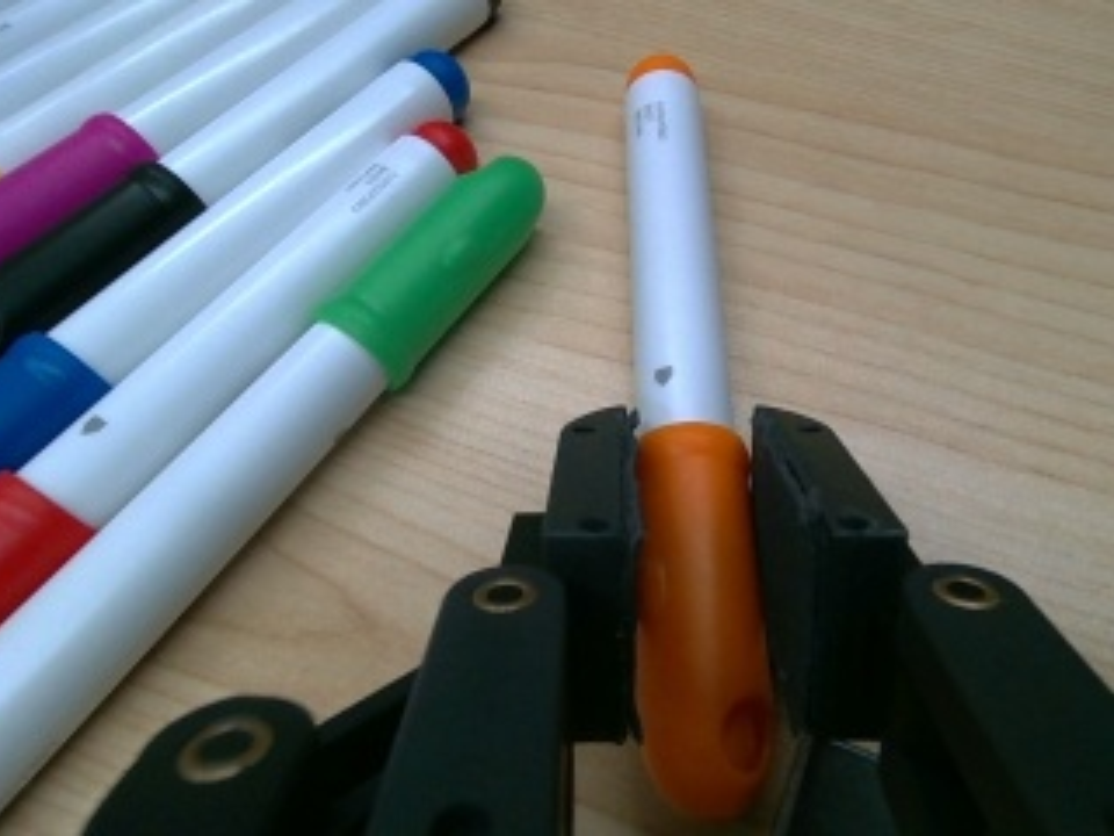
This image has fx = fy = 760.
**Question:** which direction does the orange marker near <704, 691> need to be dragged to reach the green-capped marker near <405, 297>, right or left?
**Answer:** left

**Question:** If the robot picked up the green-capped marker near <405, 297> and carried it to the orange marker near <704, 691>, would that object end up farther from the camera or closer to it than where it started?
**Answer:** closer

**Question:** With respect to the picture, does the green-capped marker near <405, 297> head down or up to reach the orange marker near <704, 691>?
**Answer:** down

